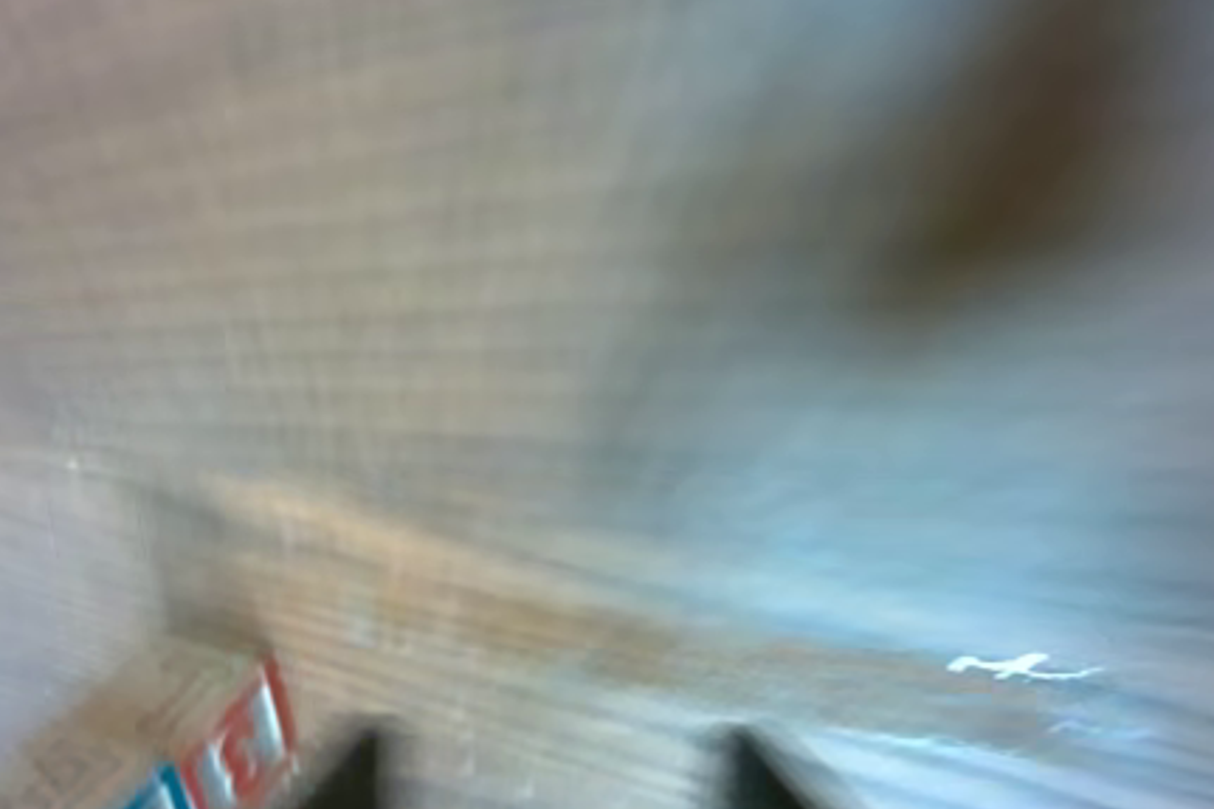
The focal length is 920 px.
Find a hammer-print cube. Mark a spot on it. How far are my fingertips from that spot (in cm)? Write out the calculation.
Where the fingertips would meet: at (576, 766), depth: about 9.5 cm
Hammer-print cube: at (195, 703), depth: about 18.7 cm
Forward = object depth - fingertip depth = 18.7 - 9.5 = 9.2 cm
Right of the fingertips: about -7.8 cm
Down from the fingertips: about 2.1 cm
Straight-line distance = sqrt(forward^2 + right^2 + down^2) = sqrt(9.2^2 + (-7.8)^2 + 2.1^2) = 12.2 cm
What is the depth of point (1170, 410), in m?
0.105
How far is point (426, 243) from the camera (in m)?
0.133
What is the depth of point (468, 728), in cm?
18.4
